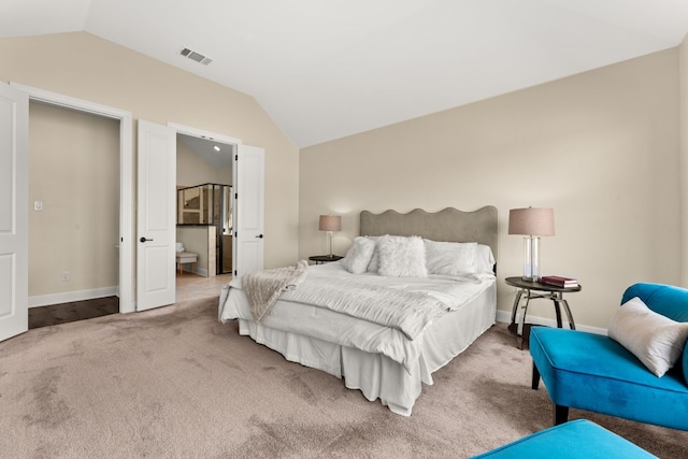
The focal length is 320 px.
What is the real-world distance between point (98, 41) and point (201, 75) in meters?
1.18

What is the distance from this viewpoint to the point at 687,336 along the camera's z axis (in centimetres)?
137

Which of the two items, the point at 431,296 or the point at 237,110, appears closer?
the point at 431,296

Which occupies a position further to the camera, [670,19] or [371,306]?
[670,19]

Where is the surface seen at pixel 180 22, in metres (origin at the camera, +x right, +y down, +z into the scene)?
(-1.76, -2.23, 3.39)

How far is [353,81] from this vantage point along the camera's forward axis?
4.20 metres

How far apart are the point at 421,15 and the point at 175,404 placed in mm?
3775

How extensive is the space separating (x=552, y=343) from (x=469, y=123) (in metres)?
2.93

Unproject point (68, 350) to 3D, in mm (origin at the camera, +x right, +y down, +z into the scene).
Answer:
(-2323, 1023, 2662)

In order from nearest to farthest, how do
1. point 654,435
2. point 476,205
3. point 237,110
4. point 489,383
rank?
point 654,435
point 489,383
point 476,205
point 237,110

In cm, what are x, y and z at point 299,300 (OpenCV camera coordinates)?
(-34, 54, 243)

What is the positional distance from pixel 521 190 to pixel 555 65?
1.27 meters

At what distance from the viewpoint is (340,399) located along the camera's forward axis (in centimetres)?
195

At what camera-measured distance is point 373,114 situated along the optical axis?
4.62 meters

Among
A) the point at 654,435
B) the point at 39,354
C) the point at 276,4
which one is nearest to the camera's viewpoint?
the point at 654,435

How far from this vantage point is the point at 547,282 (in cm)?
286

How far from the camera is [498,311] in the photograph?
143 inches

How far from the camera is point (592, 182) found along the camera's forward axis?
3.11 m

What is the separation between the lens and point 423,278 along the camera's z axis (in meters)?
3.13

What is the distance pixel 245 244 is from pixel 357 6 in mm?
3569

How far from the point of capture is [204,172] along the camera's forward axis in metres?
8.41

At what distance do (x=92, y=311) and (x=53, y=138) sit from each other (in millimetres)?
2395

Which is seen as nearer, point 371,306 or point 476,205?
point 371,306
